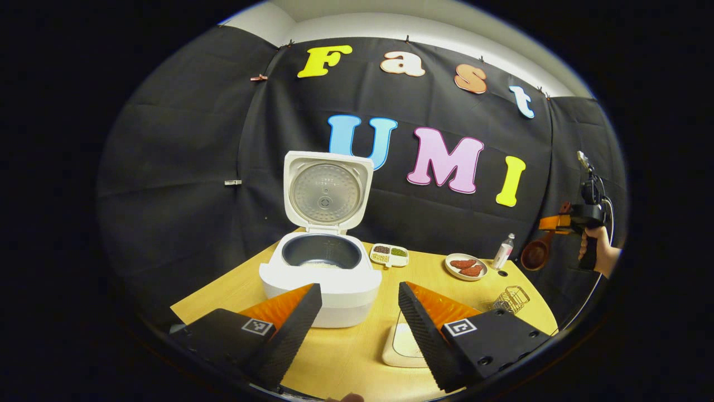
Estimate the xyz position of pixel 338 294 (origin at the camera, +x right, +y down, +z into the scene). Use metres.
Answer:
(-0.032, 0.162, 0.252)

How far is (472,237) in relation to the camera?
76.9 centimetres

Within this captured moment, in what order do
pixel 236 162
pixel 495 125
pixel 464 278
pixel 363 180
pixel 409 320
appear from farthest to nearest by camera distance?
pixel 236 162, pixel 495 125, pixel 464 278, pixel 363 180, pixel 409 320

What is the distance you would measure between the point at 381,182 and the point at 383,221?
0.681 ft

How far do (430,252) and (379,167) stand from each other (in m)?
0.54

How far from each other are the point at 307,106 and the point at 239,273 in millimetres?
886

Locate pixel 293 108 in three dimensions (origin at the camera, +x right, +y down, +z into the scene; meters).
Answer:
(-0.346, -0.576, 0.764)

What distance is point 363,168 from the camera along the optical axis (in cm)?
46.3

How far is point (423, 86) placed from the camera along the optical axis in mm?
650

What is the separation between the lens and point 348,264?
0.49 m

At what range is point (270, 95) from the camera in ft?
2.39

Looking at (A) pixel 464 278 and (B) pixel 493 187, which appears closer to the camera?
(A) pixel 464 278

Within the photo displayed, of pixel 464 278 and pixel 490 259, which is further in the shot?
pixel 490 259

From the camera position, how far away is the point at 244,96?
2.116 ft

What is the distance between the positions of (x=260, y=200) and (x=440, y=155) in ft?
3.17

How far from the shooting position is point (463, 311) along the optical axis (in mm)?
80

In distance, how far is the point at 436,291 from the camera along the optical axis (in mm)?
488

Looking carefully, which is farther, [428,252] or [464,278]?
[428,252]

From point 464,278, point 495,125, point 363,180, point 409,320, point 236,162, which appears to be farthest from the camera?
point 236,162

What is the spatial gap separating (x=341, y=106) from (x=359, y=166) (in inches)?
20.28

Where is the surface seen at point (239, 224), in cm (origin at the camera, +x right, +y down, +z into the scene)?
(-69.7, 12.5, 86.9)

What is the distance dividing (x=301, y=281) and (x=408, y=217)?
0.64m

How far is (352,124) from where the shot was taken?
2.472 ft
